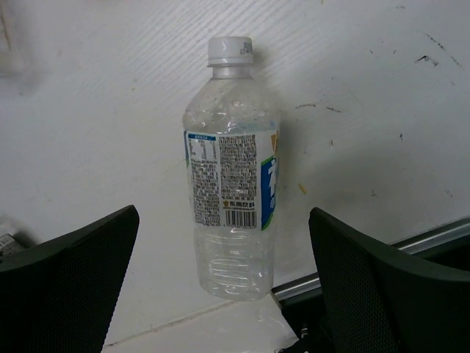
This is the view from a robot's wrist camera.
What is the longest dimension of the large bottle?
190 millimetres.

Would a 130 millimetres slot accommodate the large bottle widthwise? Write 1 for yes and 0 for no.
1

